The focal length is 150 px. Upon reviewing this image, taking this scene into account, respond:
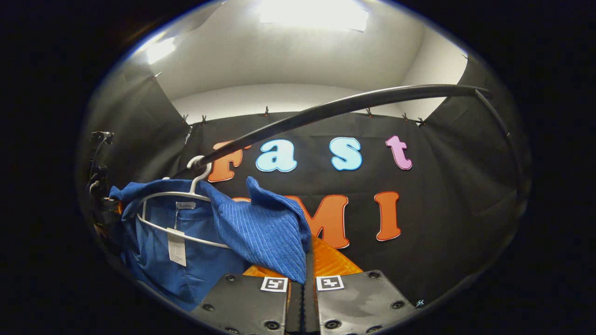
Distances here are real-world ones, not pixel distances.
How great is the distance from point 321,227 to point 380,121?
1.00 meters

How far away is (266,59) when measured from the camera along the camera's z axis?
1.60m

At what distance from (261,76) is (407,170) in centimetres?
246.9

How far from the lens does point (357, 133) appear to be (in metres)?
0.94

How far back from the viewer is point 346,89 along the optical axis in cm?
215.8

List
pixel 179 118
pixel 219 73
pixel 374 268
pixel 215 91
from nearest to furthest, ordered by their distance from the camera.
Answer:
pixel 374 268
pixel 179 118
pixel 219 73
pixel 215 91

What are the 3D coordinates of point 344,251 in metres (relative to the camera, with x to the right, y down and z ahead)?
(0.218, 0.446, 0.616)

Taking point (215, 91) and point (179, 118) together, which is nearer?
point (179, 118)

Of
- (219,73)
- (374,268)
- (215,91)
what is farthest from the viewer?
(215,91)

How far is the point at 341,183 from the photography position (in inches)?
30.55

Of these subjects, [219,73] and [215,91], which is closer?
[219,73]

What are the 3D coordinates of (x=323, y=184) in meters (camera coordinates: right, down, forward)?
(0.122, 0.082, 0.770)

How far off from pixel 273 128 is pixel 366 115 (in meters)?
1.12

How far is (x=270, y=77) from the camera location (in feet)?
6.53

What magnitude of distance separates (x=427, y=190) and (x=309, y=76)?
8.072 feet

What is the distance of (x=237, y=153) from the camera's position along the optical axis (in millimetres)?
870

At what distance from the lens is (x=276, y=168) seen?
819 mm

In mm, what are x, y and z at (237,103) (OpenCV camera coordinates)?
(-886, -1076, 1777)

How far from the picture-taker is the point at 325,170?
0.81 m

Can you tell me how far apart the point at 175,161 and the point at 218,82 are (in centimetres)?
196.7

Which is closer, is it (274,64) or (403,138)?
(403,138)

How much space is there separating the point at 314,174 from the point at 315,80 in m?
2.26

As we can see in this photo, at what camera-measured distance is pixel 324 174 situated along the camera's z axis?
79.9 cm
